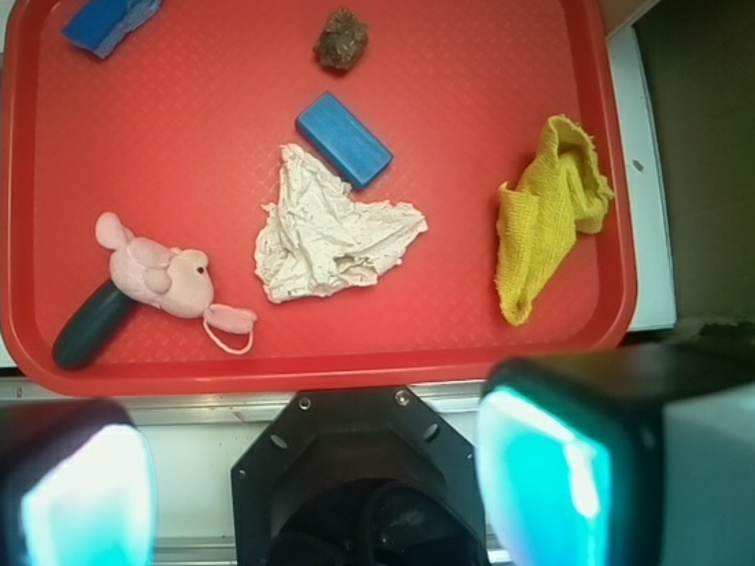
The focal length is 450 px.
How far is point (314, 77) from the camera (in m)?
0.30
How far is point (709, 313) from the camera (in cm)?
27.9
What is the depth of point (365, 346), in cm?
28.9
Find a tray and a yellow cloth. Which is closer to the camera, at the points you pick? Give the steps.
Tray: at (478, 54), depth: about 30.7 cm
Yellow cloth: at (550, 211), depth: about 26.5 cm
Compare the depths: 26.5 < 30.7
Answer: yellow cloth
